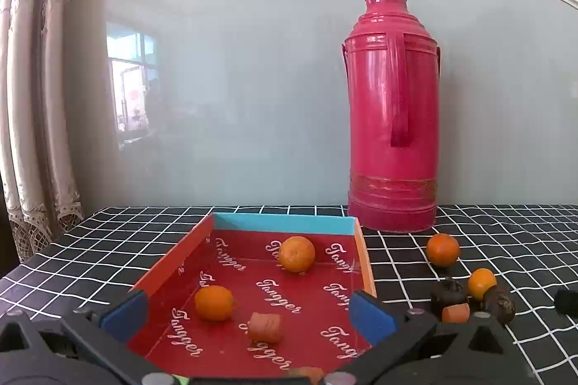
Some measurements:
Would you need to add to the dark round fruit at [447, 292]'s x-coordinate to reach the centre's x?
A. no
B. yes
A. no
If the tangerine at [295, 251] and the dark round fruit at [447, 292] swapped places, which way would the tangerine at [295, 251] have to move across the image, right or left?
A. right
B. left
A. right
